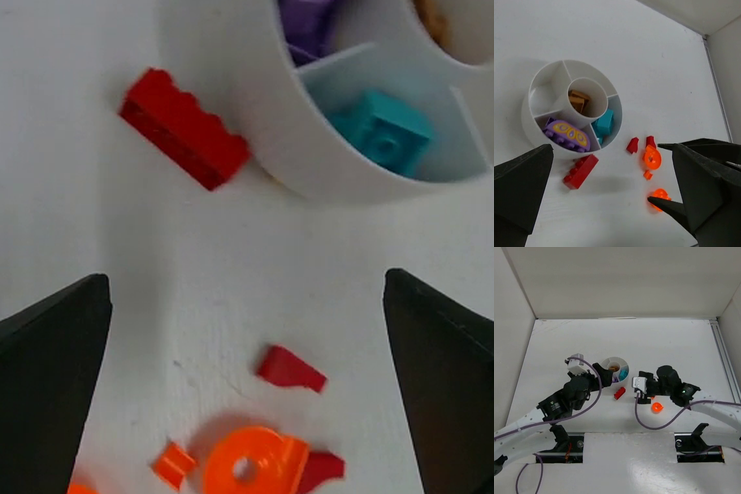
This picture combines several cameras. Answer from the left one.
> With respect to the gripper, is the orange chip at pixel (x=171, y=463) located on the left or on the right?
Left, no doubt.
